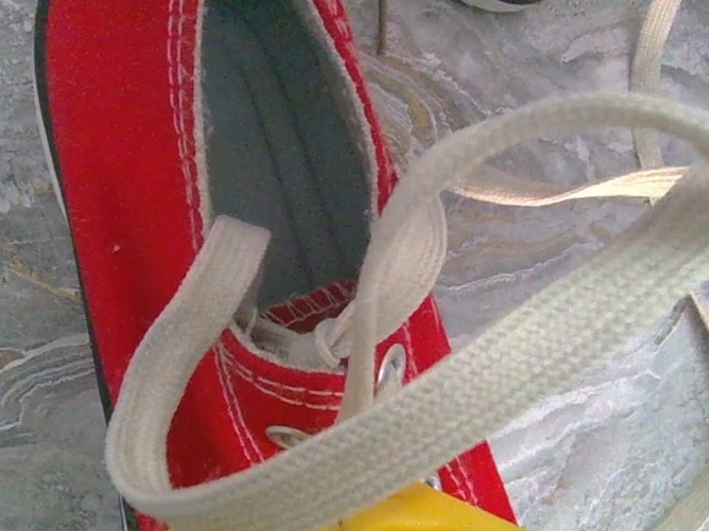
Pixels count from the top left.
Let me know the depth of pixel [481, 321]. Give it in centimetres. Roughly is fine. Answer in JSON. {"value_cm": 18}
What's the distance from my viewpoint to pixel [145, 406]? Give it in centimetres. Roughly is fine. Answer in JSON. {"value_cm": 7}
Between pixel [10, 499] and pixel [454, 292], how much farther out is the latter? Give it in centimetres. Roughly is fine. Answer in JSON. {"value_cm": 6}
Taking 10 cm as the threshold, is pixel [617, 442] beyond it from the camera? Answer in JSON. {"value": true}
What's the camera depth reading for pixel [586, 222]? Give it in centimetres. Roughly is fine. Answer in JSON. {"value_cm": 20}
